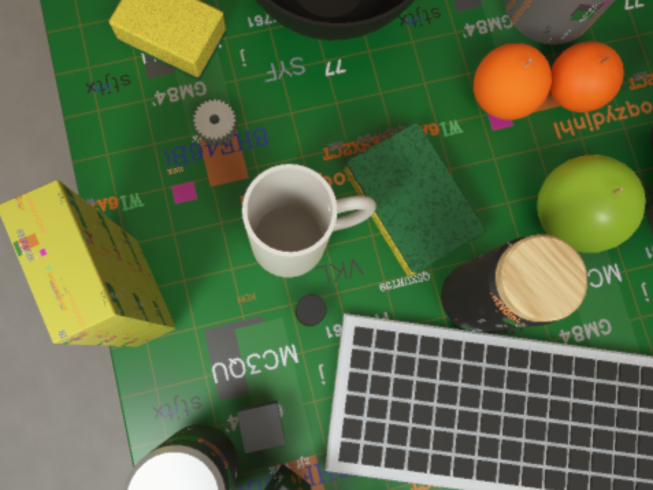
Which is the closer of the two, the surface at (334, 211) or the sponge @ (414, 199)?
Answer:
surface at (334, 211)
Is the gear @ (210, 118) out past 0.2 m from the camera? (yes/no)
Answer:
yes
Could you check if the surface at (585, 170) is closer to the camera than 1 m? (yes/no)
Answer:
yes
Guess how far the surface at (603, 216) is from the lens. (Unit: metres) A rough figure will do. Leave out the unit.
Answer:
0.48
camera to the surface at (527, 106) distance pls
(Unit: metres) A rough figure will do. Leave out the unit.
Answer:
0.52
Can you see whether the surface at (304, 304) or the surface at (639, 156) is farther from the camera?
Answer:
surface at (639, 156)
